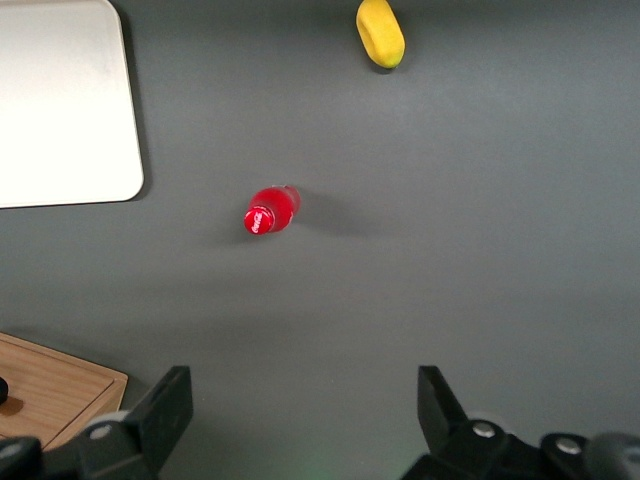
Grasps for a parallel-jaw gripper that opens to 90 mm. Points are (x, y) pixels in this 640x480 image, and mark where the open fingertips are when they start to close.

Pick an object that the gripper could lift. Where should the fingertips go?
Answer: [[269, 182], [269, 250]]

